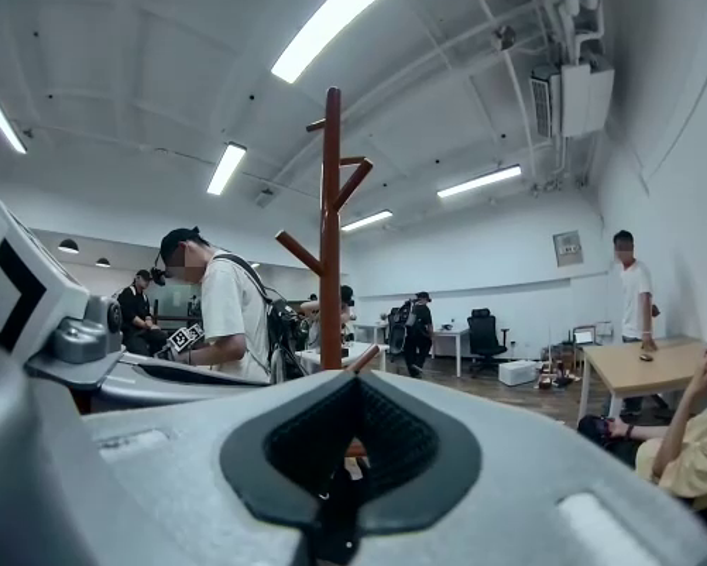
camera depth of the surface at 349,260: 5.42 m
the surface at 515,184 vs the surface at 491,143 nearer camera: the surface at 491,143
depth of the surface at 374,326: 4.99 m
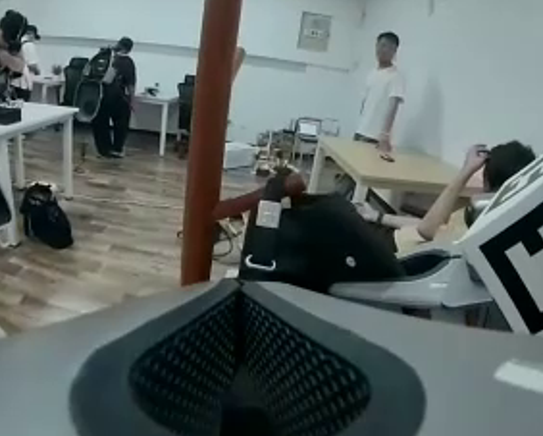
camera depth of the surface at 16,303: 1.15 m
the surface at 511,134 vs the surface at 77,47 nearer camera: the surface at 511,134
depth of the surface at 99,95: 2.41 m
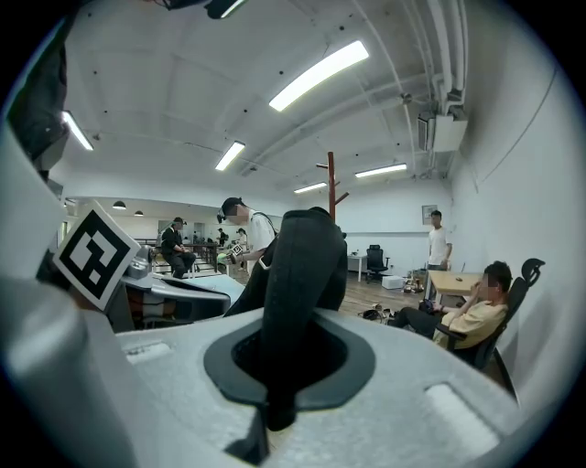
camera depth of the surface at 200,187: 3.43 m
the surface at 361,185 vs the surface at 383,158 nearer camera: the surface at 383,158
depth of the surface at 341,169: 3.81 m
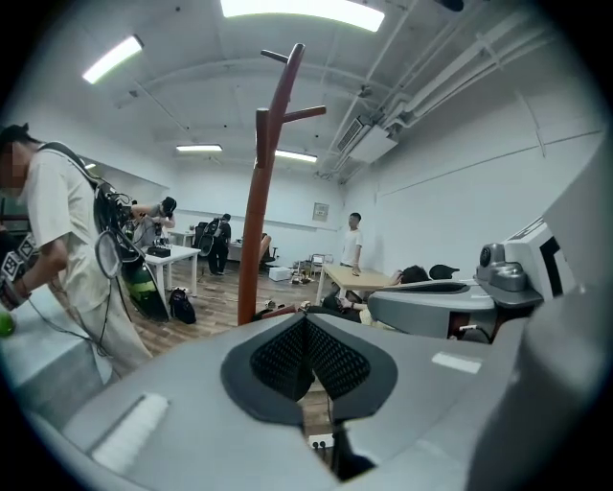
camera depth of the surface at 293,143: 3.05 m
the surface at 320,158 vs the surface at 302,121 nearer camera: the surface at 302,121
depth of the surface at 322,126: 2.43 m
